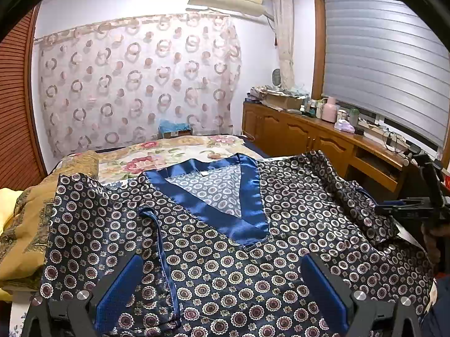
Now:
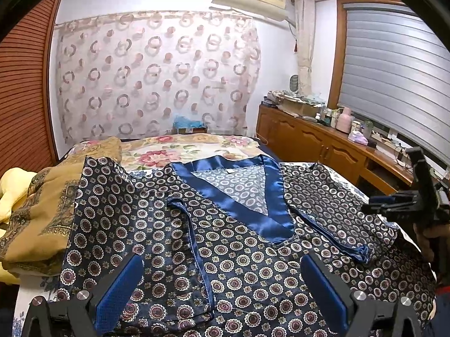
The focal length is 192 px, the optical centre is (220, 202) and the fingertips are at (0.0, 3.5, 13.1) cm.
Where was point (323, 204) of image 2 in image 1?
[302, 199]
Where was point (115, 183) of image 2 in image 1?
[88, 198]
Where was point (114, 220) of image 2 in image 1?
[88, 234]
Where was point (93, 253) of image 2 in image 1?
[69, 267]
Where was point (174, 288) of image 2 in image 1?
[141, 297]
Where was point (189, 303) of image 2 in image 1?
[154, 311]
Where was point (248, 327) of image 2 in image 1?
[214, 335]
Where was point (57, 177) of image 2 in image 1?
[37, 196]
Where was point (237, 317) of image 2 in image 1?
[203, 324]
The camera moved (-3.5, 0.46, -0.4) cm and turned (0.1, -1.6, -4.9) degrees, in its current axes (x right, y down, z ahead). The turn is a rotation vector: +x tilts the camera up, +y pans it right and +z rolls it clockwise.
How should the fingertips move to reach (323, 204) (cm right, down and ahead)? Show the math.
In image 1: (302, 199)
Lens distortion: too large to triangulate
Depth: about 31.3 cm
Right of the camera: about 18.7 cm
Down from the camera: about 0.2 cm
From the fingertips = (right, down, depth) - fingertips = (18.7, 0.2, 31.3) - (0.0, 3.5, 13.1) = (18.7, -3.3, 18.2) cm
Between the fingers? no
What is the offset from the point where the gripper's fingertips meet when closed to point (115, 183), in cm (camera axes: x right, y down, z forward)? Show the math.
In image 1: (88, 198)
Lens distortion: too large to triangulate
Depth: about 23.0 cm
Right of the camera: about -14.2 cm
Down from the camera: about -2.6 cm
From the fingertips = (right, down, depth) - fingertips = (-14.2, -2.6, 23.0) - (0.0, 3.5, 13.1) = (-14.2, -6.1, 9.9) cm
Between the fingers? no
